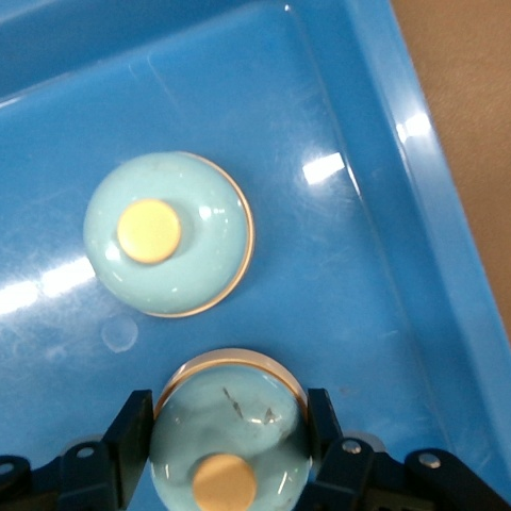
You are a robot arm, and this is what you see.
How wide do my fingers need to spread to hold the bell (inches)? 2.4in.
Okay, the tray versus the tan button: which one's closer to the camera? The tan button.
